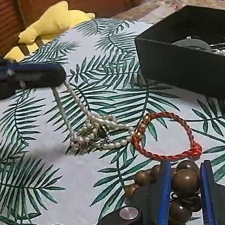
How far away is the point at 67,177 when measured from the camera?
0.714ft

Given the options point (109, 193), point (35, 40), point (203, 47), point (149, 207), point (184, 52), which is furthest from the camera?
point (35, 40)

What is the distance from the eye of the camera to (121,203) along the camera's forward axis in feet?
0.60

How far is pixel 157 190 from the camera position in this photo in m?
0.09

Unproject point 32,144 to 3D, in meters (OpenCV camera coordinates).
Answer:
(-0.095, 0.036, 0.265)

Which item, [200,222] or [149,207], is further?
[200,222]

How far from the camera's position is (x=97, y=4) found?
1242 mm

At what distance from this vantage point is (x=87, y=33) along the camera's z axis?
47.0 cm

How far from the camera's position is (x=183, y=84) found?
0.842 ft

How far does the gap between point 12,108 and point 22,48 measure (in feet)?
1.55

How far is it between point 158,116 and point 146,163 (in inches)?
2.28

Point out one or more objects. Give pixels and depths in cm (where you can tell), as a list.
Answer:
- brown wooden bead bracelet (186, 180)
- yellow plush toy (51, 27): 74.9 cm
- pearl necklace (94, 127)
- black open box (202, 57): 21.5 cm
- red cord bracelet (167, 139)

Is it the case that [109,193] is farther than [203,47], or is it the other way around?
[203,47]

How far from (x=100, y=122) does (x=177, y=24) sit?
18.1cm

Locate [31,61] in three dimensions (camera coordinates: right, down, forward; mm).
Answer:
(-162, -95, 439)

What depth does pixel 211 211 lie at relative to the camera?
0.08 m

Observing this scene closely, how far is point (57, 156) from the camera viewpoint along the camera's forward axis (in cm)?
24.0

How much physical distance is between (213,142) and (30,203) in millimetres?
182
